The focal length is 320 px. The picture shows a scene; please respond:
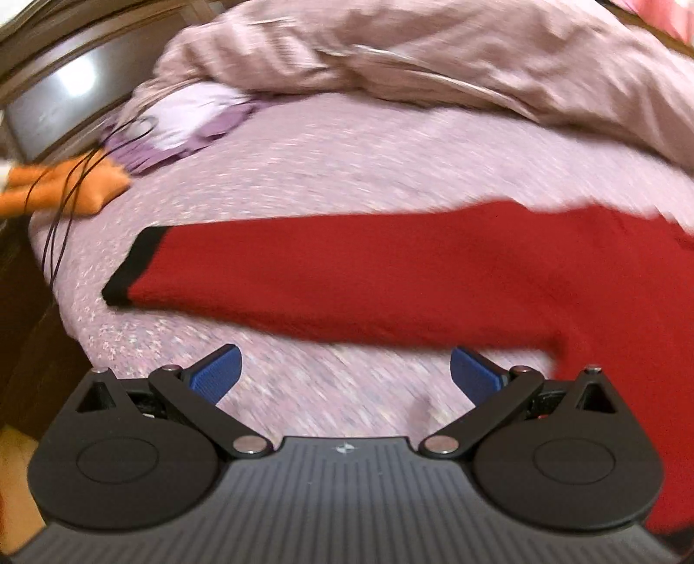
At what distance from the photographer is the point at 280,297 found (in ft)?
0.77

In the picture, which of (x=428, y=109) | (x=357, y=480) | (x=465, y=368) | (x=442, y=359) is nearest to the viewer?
(x=357, y=480)

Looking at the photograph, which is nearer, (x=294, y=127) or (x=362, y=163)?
(x=362, y=163)

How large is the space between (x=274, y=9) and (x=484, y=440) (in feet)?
2.55

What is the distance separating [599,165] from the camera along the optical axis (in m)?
0.32

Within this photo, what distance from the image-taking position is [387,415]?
0.603 feet

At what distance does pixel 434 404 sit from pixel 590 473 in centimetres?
14.9

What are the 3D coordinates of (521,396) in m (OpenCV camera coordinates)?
(0.047, 0.034, 0.075)

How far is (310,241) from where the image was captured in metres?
0.28

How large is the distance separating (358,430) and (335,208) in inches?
8.55

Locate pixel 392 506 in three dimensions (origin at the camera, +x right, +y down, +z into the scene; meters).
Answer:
(0.007, 0.039, 0.044)

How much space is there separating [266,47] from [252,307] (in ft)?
1.87

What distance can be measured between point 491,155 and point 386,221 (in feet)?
0.64

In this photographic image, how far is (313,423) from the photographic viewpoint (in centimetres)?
18.6

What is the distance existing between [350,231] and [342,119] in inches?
11.25

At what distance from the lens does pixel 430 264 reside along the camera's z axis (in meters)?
0.24

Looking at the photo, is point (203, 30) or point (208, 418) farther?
point (203, 30)

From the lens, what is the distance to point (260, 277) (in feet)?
0.83

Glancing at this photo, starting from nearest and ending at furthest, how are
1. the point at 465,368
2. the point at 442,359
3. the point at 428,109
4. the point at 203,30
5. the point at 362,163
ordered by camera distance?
1. the point at 465,368
2. the point at 442,359
3. the point at 362,163
4. the point at 428,109
5. the point at 203,30

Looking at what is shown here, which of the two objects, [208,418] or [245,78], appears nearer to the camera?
[208,418]

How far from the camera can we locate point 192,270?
0.27m

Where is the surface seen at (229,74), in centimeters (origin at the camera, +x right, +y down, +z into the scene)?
(-25.6, -43.4, 57.7)

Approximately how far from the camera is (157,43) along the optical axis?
0.67 meters
